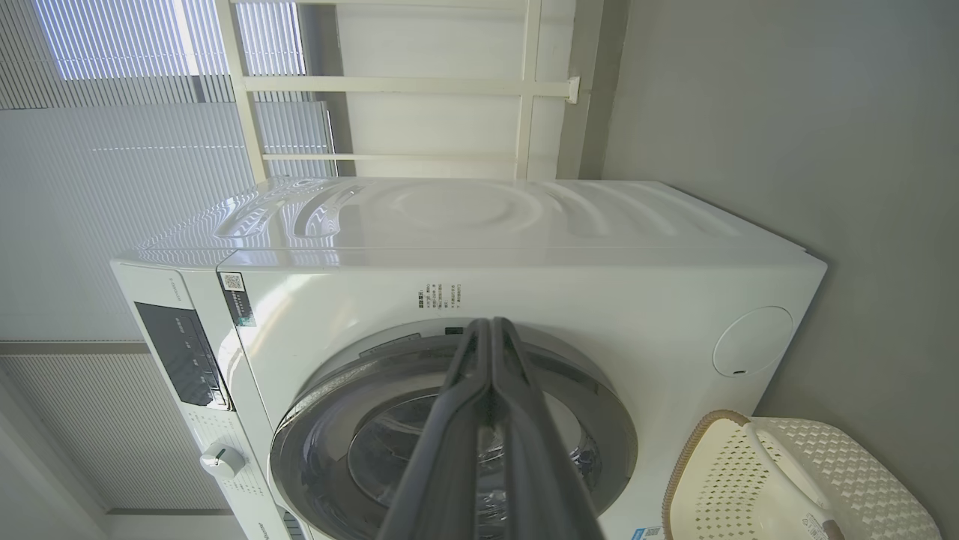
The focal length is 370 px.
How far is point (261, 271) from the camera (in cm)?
33.7
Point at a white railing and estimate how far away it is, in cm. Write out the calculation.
Location: (527, 88)
Endpoints: (234, 91), (578, 91)
Size in pixels = 578 - 234 = 344 px
True size ~ 88.5 cm
Distance from the camera = focal length * true size / size in pixels = 370 * 88.5 / 344 = 95.2 cm
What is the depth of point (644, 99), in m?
0.83
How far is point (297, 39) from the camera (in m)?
0.94
